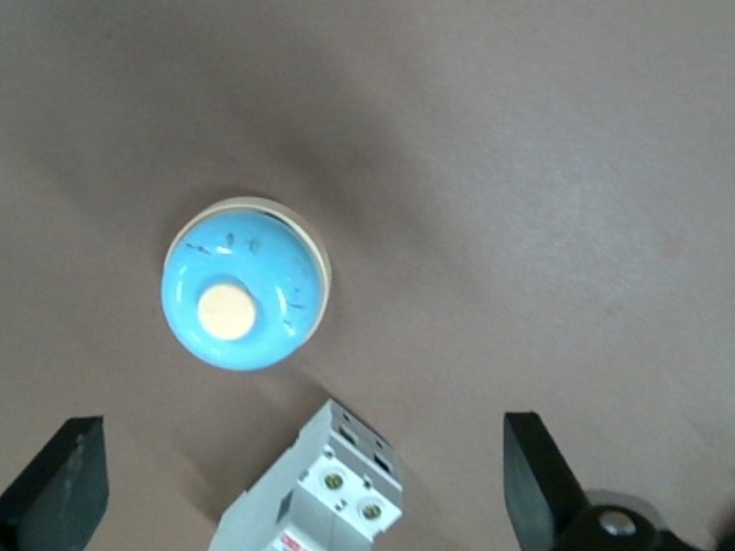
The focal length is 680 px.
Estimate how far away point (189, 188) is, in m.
0.268
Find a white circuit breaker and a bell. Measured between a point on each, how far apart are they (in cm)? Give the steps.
White circuit breaker: pixel (305, 501), depth ~ 23.3 cm
Bell: pixel (244, 284), depth ~ 23.2 cm
Gap in the image plane ~ 7.8 cm
Depth gap = 23.3 - 23.2 = 0.1 cm
Distance = sqrt(gap in the image plane**2 + depth gap**2) = sqrt(7.8**2 + 0.1**2) = 7.8 cm
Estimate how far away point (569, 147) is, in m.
0.258
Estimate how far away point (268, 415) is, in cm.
28.0
